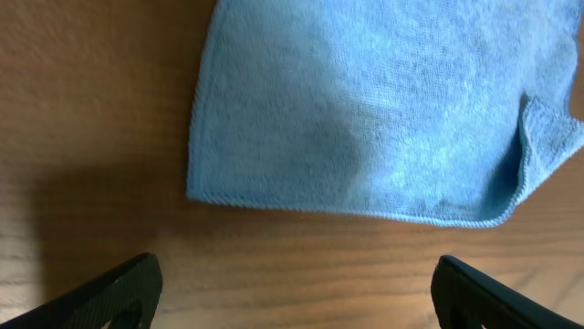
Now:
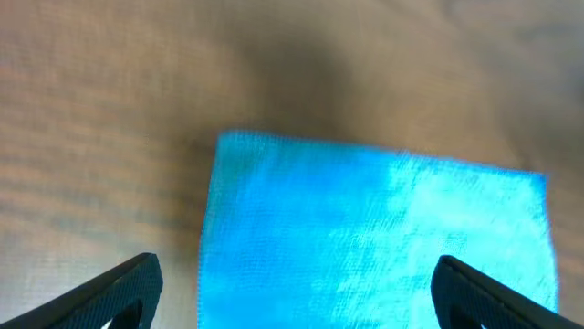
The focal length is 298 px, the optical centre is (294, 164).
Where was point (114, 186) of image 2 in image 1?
out of view
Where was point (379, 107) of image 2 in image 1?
out of view
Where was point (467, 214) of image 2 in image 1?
out of view
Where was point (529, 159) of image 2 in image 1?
out of view
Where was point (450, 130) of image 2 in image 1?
out of view
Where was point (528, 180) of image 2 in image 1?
out of view
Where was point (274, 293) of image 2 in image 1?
out of view
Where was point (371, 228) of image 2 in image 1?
out of view
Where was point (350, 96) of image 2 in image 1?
out of view
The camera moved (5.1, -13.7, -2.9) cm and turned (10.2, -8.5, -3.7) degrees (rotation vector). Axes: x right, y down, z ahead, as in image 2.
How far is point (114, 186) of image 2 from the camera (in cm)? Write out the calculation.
Match in image 1: out of view, so can't triangulate
Estimated depth ≈ 16.4 cm
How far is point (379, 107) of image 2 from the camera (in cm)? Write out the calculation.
Match in image 1: out of view, so can't triangulate
Estimated depth ≈ 23.3 cm
